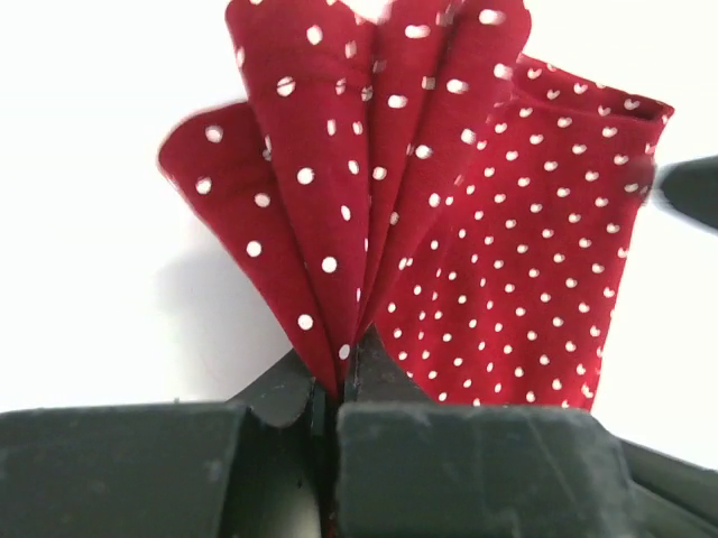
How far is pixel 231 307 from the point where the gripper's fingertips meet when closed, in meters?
0.038

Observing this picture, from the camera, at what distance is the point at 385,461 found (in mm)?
32

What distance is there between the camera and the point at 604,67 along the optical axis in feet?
0.733

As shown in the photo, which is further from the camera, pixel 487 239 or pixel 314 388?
pixel 487 239

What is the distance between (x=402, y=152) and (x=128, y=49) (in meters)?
0.083

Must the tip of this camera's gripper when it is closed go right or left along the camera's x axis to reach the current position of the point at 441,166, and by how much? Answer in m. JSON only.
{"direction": "right", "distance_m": 0.033}

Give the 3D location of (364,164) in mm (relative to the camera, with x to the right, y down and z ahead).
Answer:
(1, -31, 133)

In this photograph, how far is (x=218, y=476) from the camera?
0.037 m

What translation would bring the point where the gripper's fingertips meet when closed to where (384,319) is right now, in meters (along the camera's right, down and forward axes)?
(0.015, 0.003, 0.018)

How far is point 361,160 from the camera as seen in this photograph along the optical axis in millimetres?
132

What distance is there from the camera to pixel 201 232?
141mm

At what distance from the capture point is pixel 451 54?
14.9 centimetres

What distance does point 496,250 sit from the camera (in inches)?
7.71

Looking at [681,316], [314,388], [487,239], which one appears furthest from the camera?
[681,316]

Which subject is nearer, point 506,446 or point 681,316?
point 506,446

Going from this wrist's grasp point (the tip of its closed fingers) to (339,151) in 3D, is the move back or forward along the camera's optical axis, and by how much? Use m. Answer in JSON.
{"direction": "back", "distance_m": 0.023}

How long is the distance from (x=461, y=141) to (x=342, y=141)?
44 millimetres

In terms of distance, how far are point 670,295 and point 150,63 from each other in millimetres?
335

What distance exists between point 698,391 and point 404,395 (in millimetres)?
392

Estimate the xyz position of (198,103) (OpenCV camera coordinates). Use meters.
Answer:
(-0.049, -0.050, 0.133)

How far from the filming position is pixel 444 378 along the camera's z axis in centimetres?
18.9

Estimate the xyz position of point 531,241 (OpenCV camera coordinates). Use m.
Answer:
(0.078, -0.012, 0.200)

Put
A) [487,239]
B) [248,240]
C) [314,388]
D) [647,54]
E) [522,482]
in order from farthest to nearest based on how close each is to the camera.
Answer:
[647,54], [487,239], [248,240], [314,388], [522,482]

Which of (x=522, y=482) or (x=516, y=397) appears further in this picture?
(x=516, y=397)

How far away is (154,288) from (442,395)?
122mm

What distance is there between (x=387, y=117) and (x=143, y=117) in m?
0.072

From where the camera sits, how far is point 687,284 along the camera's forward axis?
1.020 feet
